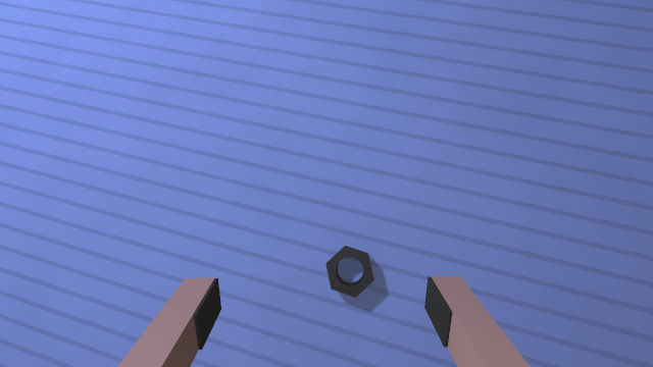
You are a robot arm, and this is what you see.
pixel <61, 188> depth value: 22.0 centimeters
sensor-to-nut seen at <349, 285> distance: 17.4 centimeters
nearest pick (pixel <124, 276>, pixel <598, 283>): pixel <598, 283>
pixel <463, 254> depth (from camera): 18.2 centimeters
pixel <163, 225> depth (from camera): 20.6 centimeters
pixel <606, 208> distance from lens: 17.7 centimeters
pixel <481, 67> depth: 20.0 centimeters
